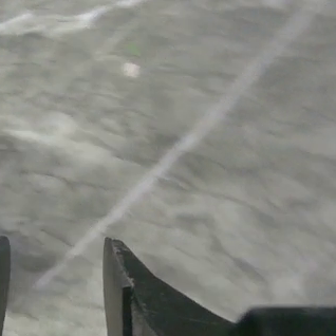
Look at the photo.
**Question:** Along the viewing direction, how far away is the spot at (x=136, y=14)? In centimetres, please.
**Answer:** 17

**Question:** I'd like to know the distance between the spot at (x=57, y=198) and the spot at (x=273, y=76). In centimetres, please.
**Answer:** 9

**Question:** How far back from the lens is the spot at (x=52, y=242)? In centimetres, please.
**Answer:** 18

**Question:** how far away is the spot at (x=273, y=76) from the camera in this shot
In centimetres, please.
**Answer:** 18

**Question:** How far back from the lens is the spot at (x=187, y=238)? In centimetres, please.
**Answer:** 18

**Question:** Camera-to-spot at (x=112, y=54) range? In centimetres, please.
**Answer:** 17

**Question:** How far off is the spot at (x=57, y=198) from whoever took this picture? In centimetres, please.
**Answer:** 18

